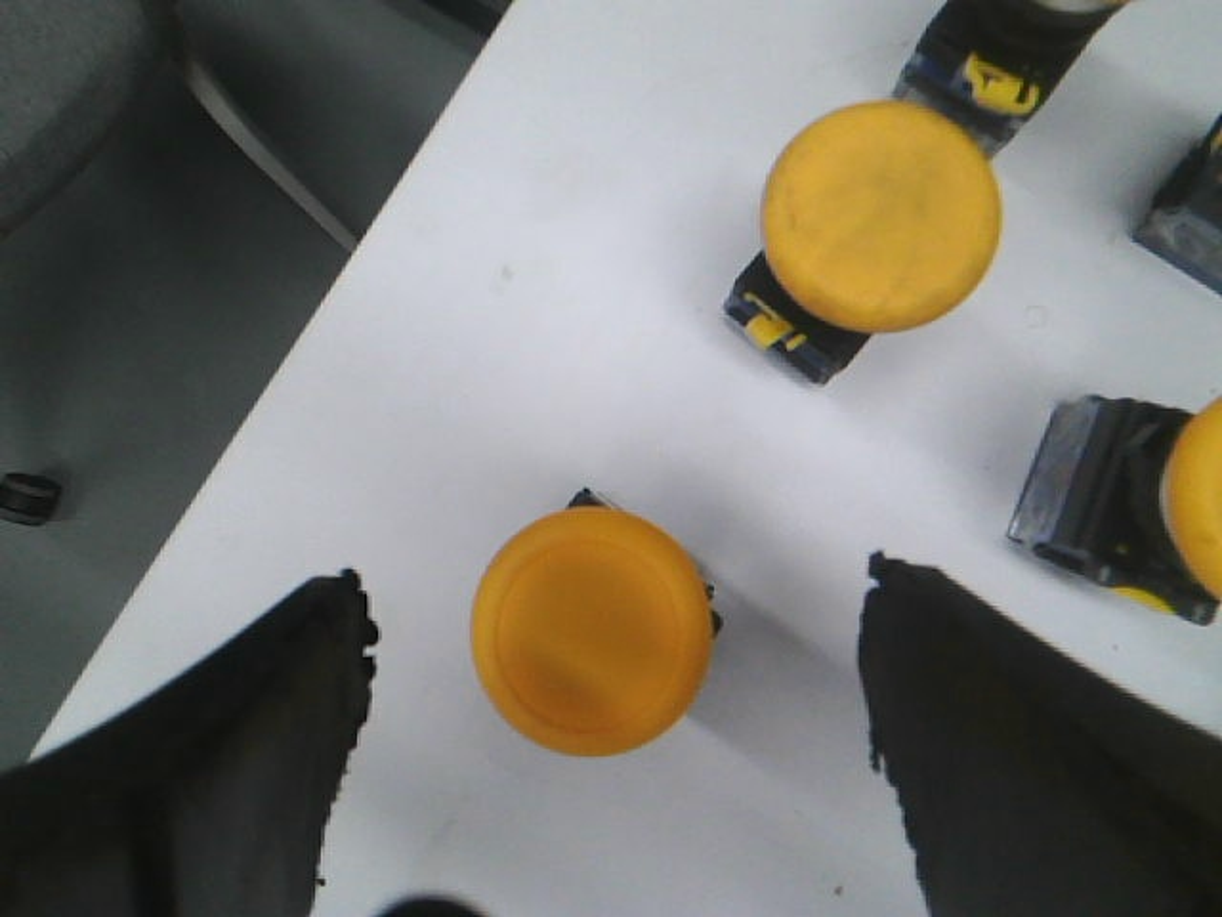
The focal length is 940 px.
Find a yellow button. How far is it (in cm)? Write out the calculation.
Location: (881, 218)
Edges: (762, 216), (999, 216)
Apparent span = 999 - 762 = 237 px
Actual span ≈ 3.8 cm
Distance = focal length · actual span / apparent span = 940 · 3.8 / 237 = 15.1 cm
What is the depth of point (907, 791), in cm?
10.6
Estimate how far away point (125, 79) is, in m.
0.580
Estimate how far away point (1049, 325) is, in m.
0.224
